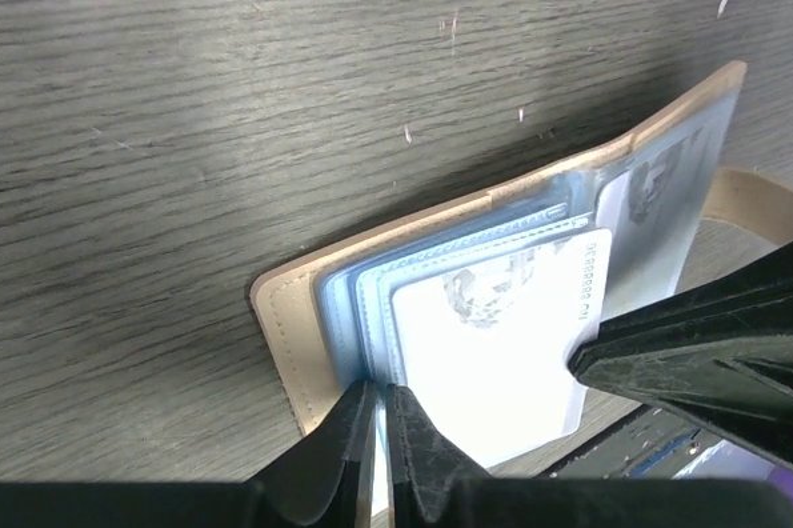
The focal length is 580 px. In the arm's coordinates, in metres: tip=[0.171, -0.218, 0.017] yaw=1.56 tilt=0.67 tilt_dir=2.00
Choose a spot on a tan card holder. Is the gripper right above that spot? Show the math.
Tan card holder: pixel (753, 203)
Going straight down, the gripper lands at: (357, 376)
Error right in the picture ≈ 0.144 m
Error up in the picture ≈ 0.024 m
Picture right, in the arm's axes = (cos(yaw), sin(yaw)) = (cos(1.56), sin(1.56)) = (0.011, 1.000)
Picture up, in the arm's axes = (-sin(yaw), cos(yaw)) = (-1.000, 0.011)
Move = error right · picture right + error up · picture up = 0.144 · (0.011, 1.000) + 0.024 · (-1.000, 0.011) = (-0.022, 0.144) m
Target = tip + move = (0.171, -0.218) + (-0.022, 0.144) = (0.149, -0.074) m
Distance to move = √((-0.022)² + 0.144²) = 0.146 m
Lined up (within 0.02 m)? 0.146 ≥ 0.02, so no
